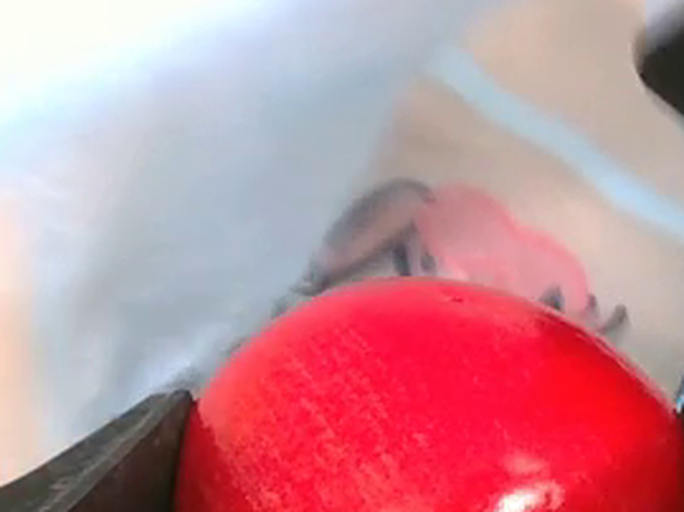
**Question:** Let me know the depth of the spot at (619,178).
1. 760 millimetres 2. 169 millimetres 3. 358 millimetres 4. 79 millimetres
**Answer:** 3

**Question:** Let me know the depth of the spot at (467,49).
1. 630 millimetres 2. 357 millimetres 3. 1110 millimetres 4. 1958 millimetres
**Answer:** 2

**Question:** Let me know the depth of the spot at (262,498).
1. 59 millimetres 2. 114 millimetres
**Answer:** 2

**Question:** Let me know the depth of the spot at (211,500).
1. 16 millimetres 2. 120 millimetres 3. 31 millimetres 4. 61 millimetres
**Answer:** 2

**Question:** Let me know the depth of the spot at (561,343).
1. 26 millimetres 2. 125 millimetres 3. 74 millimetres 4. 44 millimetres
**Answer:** 2

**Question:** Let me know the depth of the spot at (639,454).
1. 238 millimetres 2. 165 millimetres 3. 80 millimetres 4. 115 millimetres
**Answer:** 4

